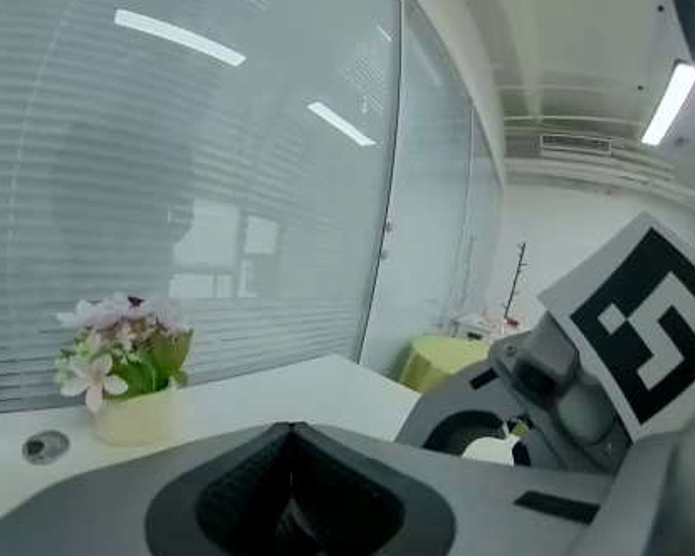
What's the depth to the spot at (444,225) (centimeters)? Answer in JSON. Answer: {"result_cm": 136.2}
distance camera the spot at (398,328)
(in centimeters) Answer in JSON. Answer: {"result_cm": 111.2}
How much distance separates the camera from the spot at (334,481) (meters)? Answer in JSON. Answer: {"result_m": 0.068}
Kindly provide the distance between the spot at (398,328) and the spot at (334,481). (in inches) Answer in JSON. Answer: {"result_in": 42.5}
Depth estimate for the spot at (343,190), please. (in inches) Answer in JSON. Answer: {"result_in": 26.8}
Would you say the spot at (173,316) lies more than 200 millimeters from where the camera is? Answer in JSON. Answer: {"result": true}
